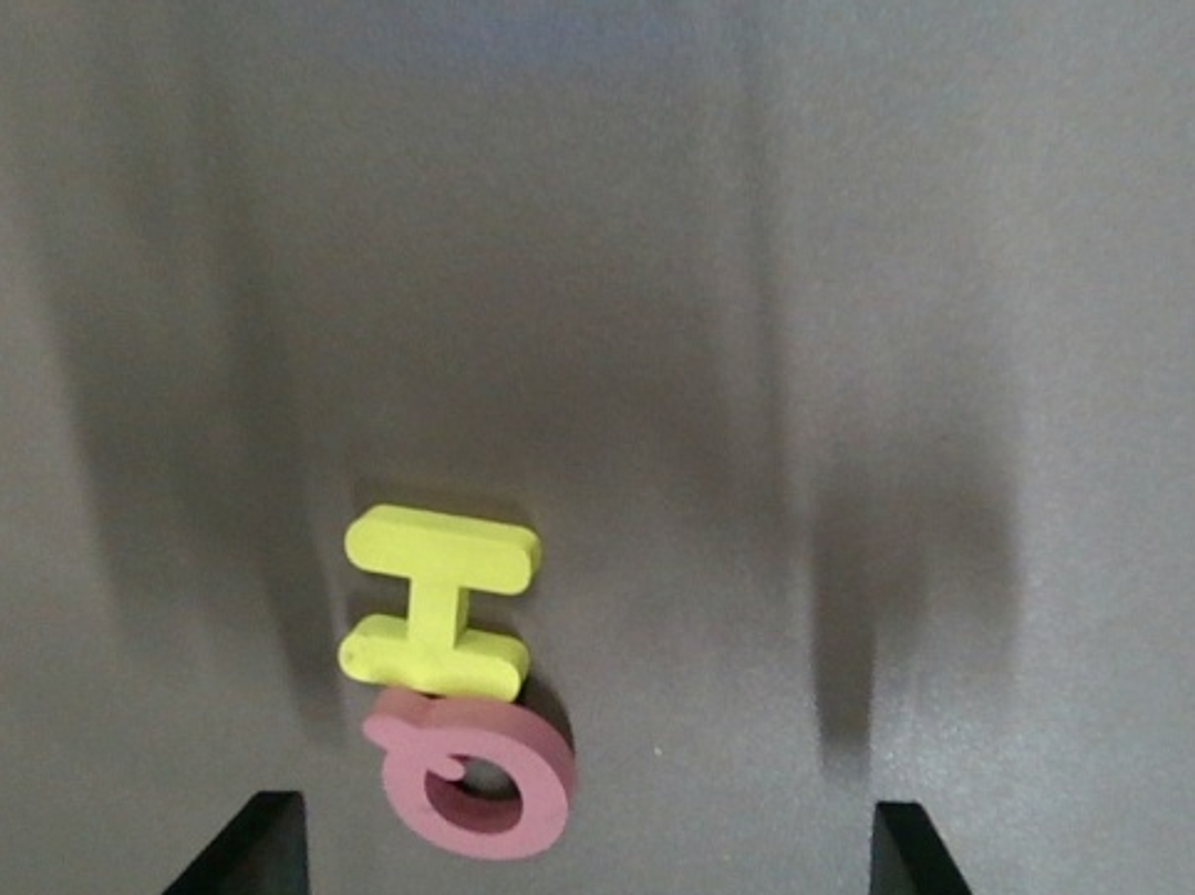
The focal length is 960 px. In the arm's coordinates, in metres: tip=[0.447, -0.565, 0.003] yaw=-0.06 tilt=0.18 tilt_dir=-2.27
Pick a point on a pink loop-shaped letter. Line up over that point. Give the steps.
Pink loop-shaped letter: pixel (472, 779)
Spot straight below the gripper: (600, 817)
Error right in the picture ≈ -0.023 m
Error up in the picture ≈ 0.010 m
Picture right, in the arm's axes = (cos(yaw), sin(yaw)) = (cos(-0.06), sin(-0.06)) = (0.998, -0.060)
Picture up, in the arm's axes = (-sin(yaw), cos(yaw)) = (0.060, 0.998)
Move = error right * picture right + error up * picture up = -0.023 * (0.998, -0.060) + 0.010 * (0.060, 0.998) = (-0.022, 0.011) m
Target = tip + move = (0.447, -0.565) + (-0.022, 0.011) = (0.425, -0.554) m
Length of the move = sqrt((-0.022)^2 + 0.011^2) = 0.025 m
Already lined up (within 0.02 m)? 0.025 >= 0.02, so no
